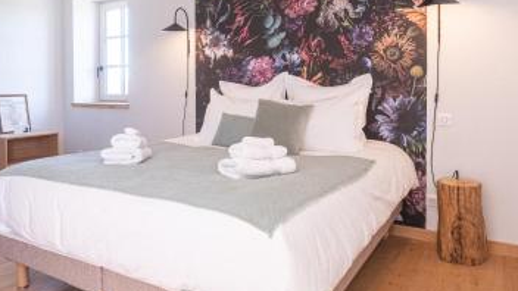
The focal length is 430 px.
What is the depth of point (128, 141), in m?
2.414
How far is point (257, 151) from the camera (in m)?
2.042
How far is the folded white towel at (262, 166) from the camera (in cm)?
199.7
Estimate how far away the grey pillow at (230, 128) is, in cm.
300.2
